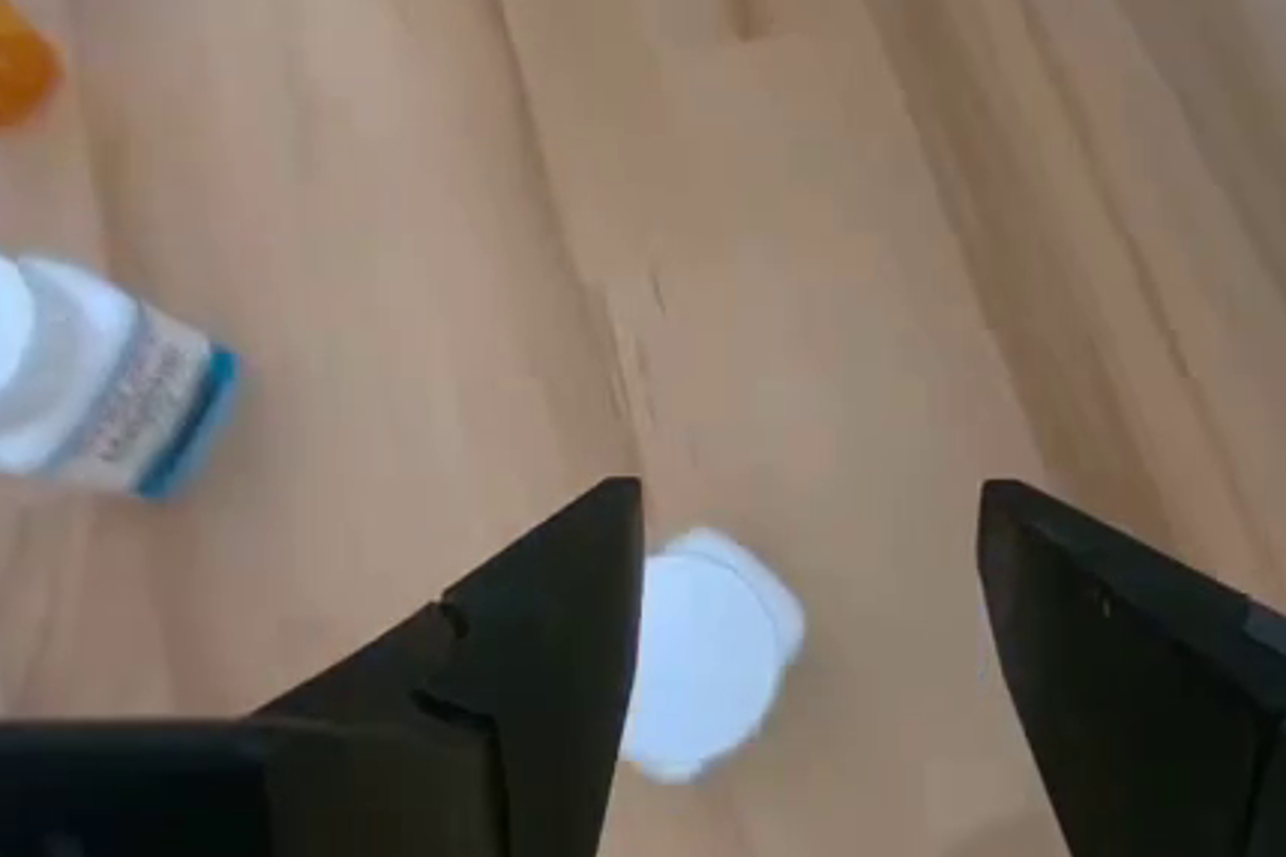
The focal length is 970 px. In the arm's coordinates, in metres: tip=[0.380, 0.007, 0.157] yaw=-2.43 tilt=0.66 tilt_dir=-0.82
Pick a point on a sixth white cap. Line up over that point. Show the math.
Sixth white cap: pixel (693, 657)
Going straight down, the gripper lands at: (784, 589)
Error right in the image: about -0.019 m
Error up in the image: about -0.018 m
Image right, in the arm's axes = (cos(yaw), sin(yaw)) = (cos(-2.43), sin(-2.43)) = (-0.757, -0.653)
Image up, in the arm's axes = (-sin(yaw), cos(yaw)) = (0.653, -0.757)
Move = error right * image right + error up * image up = -0.019 * (-0.757, -0.653) + (-0.018) * (0.653, -0.757) = (0.003, 0.026) m
Goal = tip + move = (0.380, 0.007) + (0.003, 0.026) = (0.383, 0.033) m
Distance to move = sqrt(0.003^2 + 0.026^2) = 0.026 m
Lined up already (within 0.02 m)? 0.026 >= 0.02, so no
